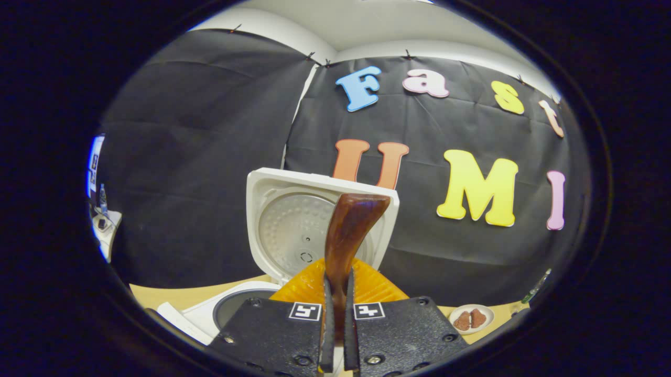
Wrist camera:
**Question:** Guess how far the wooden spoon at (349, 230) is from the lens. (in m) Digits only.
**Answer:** 0.087

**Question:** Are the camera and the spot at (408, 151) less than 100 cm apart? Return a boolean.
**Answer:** True

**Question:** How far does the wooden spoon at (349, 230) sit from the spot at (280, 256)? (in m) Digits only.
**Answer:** 0.187

